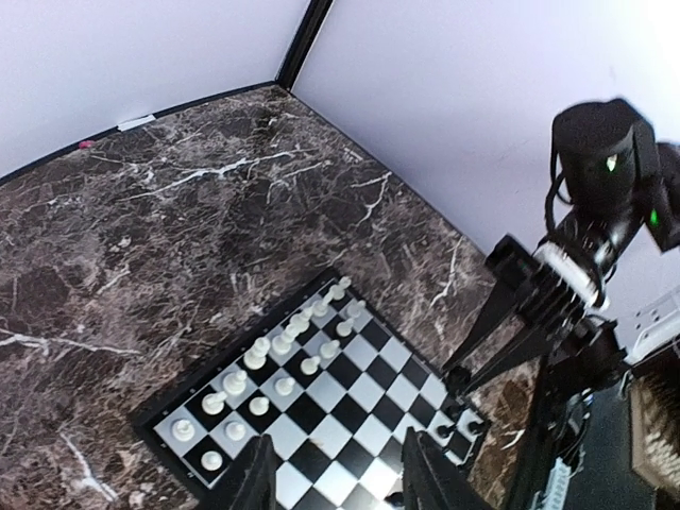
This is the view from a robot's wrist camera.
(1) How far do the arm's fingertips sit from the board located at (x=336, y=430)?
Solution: The straight-line distance between the gripper tips and the board is 24.8 cm.
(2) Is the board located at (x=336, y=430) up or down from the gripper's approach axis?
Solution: In the tool frame, the vertical direction toward the board located at (x=336, y=430) is down.
